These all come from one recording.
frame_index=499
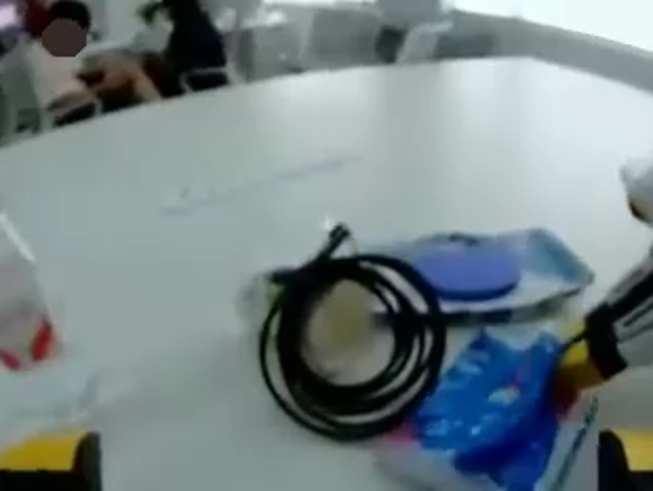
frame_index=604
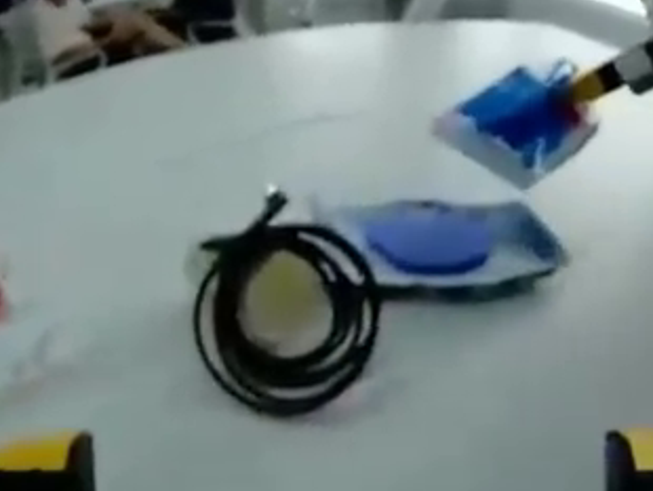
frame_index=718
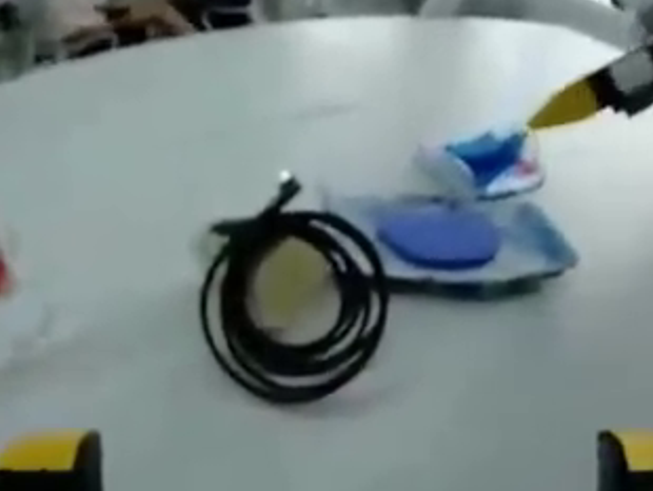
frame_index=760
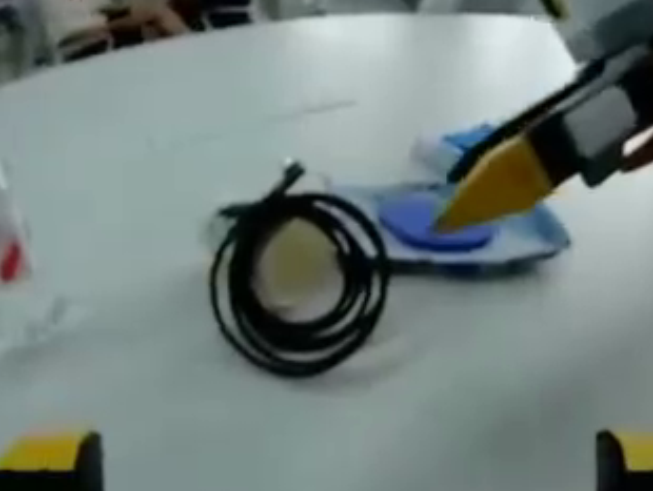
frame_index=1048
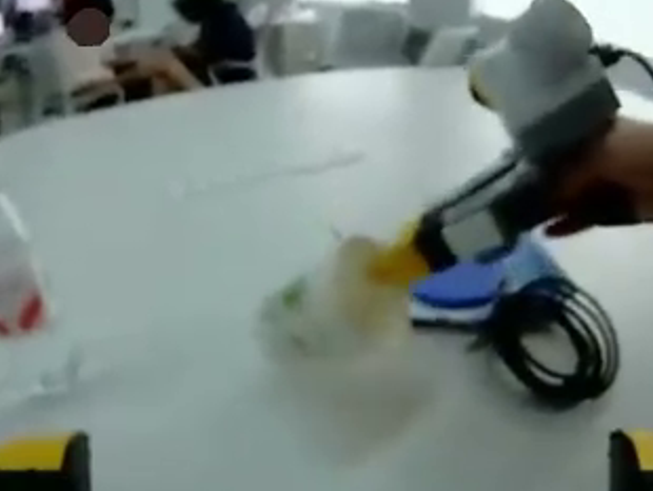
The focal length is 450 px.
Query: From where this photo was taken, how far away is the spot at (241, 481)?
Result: About 23.0cm.
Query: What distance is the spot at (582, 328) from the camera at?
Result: About 32.5cm.
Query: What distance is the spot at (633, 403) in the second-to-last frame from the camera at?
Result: About 24.1cm.
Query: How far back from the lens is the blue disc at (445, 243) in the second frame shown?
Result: About 36.6cm.
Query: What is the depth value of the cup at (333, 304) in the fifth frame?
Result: About 25.9cm.
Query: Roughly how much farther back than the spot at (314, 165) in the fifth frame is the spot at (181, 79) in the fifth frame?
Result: About 167.6cm.
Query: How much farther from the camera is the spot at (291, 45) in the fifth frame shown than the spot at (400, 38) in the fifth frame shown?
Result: About 53.0cm.
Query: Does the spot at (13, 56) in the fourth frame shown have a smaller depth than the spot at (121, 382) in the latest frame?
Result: No.
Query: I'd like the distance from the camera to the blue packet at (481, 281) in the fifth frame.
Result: About 37.6cm.
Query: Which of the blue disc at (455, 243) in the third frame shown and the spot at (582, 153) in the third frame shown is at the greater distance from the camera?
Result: The spot at (582, 153) in the third frame shown.
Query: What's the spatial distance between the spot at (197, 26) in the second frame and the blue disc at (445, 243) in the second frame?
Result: About 246.5cm.
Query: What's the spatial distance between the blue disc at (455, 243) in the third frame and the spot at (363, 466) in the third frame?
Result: About 20.3cm.
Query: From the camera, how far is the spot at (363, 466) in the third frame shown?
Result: About 22.1cm.
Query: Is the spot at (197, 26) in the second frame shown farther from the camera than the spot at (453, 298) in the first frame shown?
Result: Yes.
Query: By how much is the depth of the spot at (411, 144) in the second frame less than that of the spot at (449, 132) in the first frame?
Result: 22.4cm.
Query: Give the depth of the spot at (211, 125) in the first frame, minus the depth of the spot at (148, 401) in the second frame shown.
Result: 55.4cm.
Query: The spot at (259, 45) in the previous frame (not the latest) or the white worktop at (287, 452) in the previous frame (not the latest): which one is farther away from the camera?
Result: The spot at (259, 45) in the previous frame (not the latest).
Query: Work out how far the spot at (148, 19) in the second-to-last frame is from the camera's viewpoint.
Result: About 204.7cm.
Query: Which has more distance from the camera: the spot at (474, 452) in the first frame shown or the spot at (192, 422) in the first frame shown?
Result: The spot at (192, 422) in the first frame shown.
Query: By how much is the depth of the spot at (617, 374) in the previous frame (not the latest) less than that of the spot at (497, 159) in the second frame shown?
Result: 5.8cm.
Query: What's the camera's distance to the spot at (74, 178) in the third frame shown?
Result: About 44.6cm.
